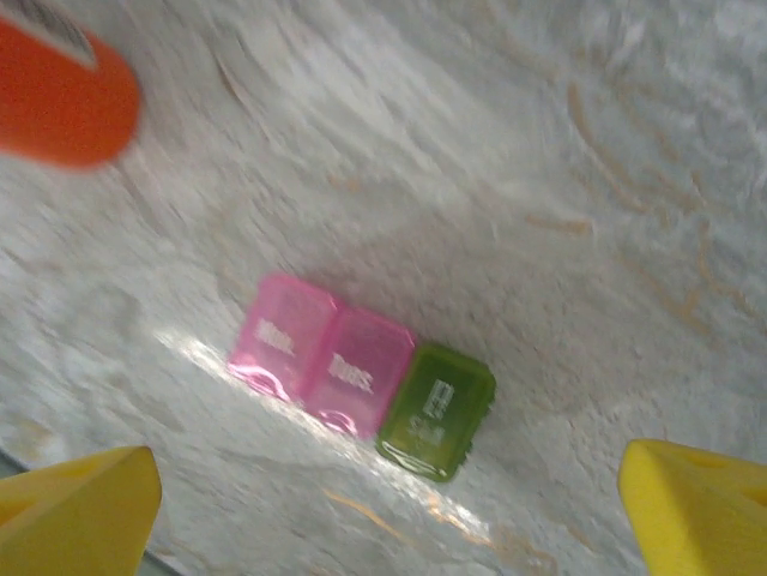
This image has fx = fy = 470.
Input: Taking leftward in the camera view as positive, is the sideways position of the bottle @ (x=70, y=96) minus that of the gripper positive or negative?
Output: positive
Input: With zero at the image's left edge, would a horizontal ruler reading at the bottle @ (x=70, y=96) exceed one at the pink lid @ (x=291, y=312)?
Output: no
